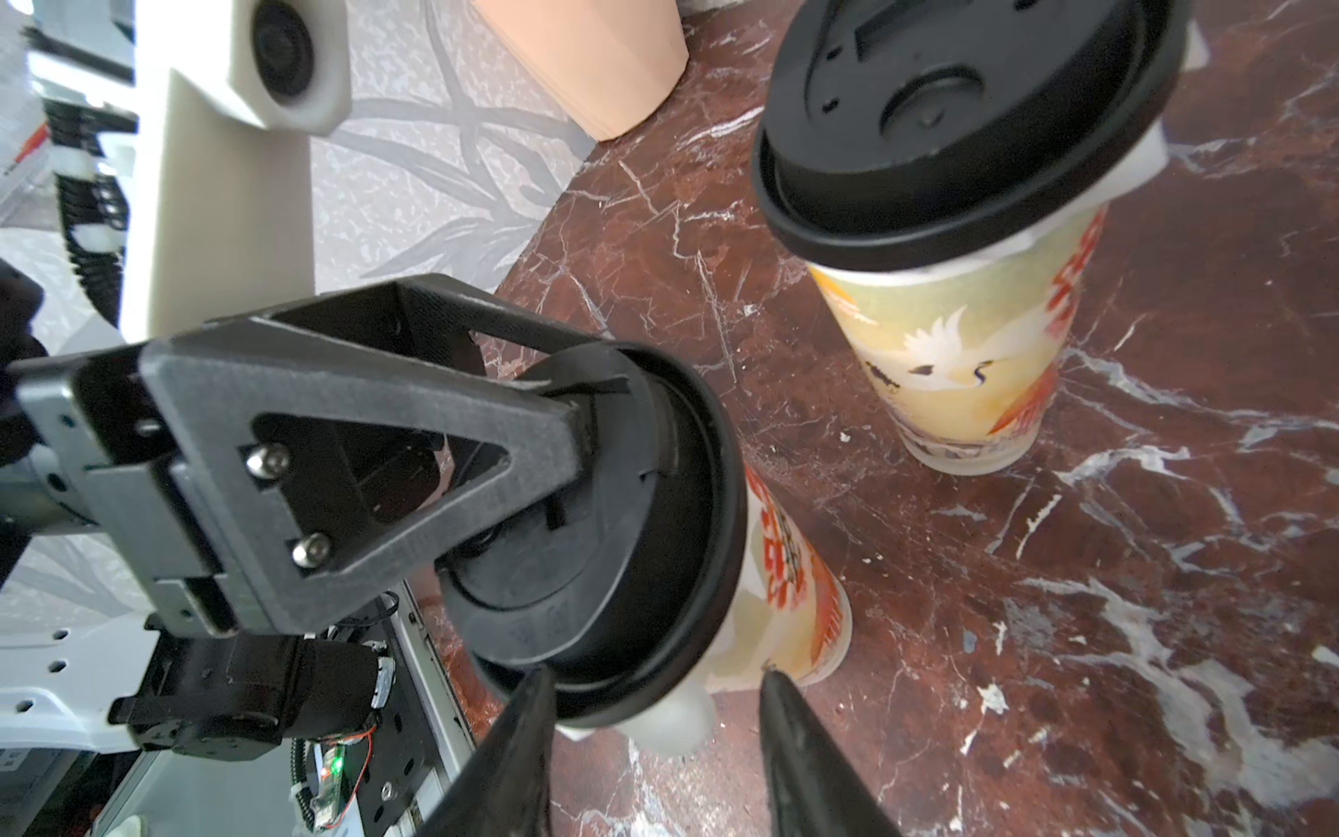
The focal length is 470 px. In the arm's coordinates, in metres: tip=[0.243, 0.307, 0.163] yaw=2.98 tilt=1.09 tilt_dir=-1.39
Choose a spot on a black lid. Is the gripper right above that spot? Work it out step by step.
Black lid: at (593, 588)
Going straight down, the gripper lands at: (657, 690)
Error right in the image ≈ -0.005 m
Error up in the image ≈ 0.015 m
Image right, in the arm's axes = (cos(yaw), sin(yaw)) = (cos(2.98), sin(2.98)) = (-0.987, 0.161)
Image up, in the arm's axes = (-sin(yaw), cos(yaw)) = (-0.161, -0.987)
Move = error right * image right + error up * image up = -0.005 * (-0.987, 0.161) + 0.015 * (-0.161, -0.987) = (0.003, -0.016) m
Goal = tip + move = (0.243, 0.307) + (0.003, -0.016) = (0.246, 0.291) m
Distance to move = sqrt(0.003^2 + (-0.016)^2) = 0.016 m
Lined up (within 0.02 m)? 0.016 < 0.02, so yes
